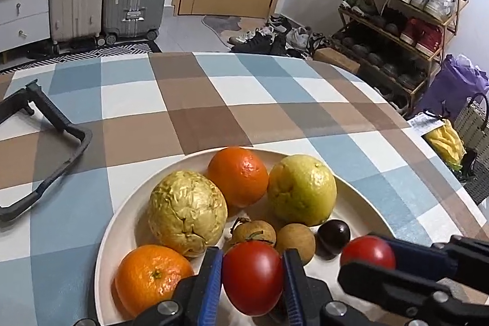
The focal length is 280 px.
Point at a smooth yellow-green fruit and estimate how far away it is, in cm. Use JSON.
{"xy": [303, 187], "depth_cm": 17.1}
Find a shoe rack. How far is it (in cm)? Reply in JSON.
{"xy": [450, 27], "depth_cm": 102.3}
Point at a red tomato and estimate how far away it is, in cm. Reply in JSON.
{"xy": [250, 266], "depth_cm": 11.4}
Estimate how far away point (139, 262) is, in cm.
12.1
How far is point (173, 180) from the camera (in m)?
0.146
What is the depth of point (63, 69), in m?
0.272
